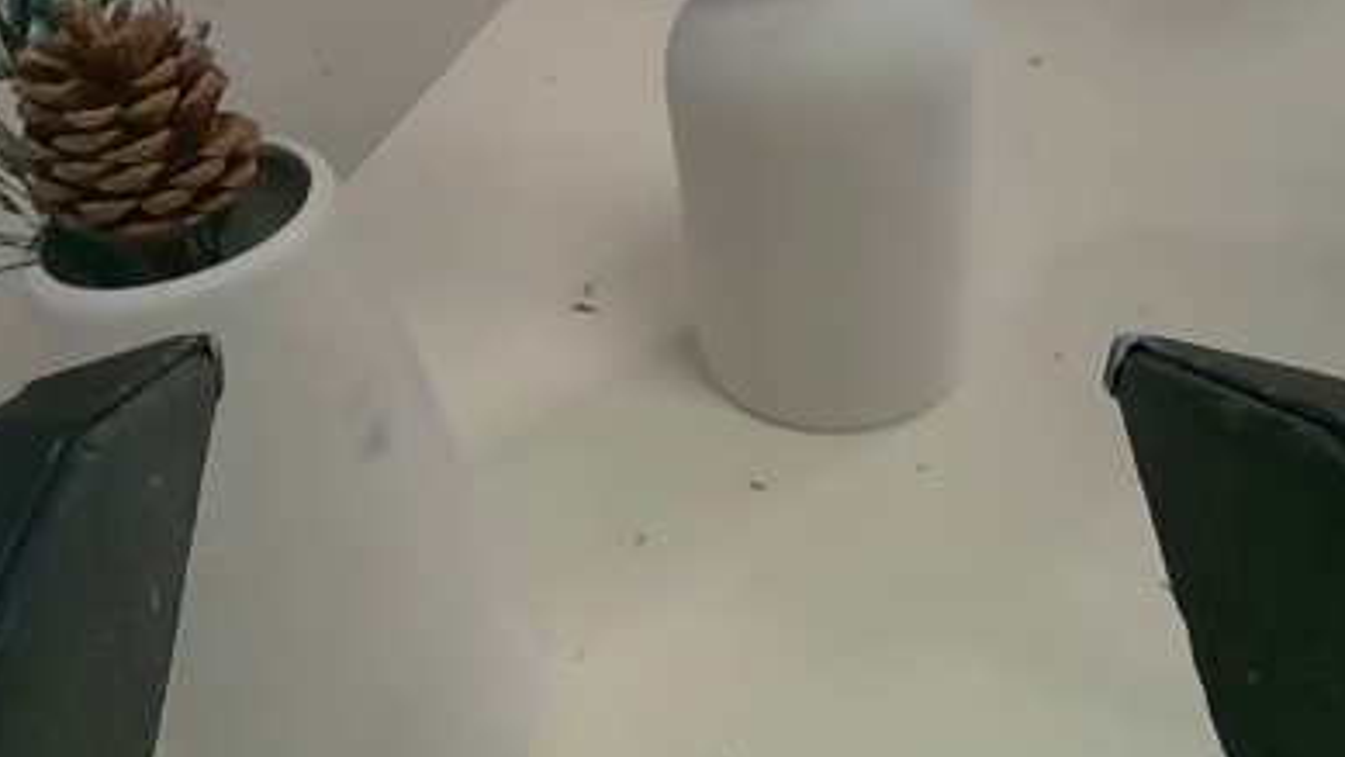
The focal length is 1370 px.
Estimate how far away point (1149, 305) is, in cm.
38.1
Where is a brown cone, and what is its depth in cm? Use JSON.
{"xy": [140, 157], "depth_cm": 21.1}
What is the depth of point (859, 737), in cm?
28.7
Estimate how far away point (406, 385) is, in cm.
24.5
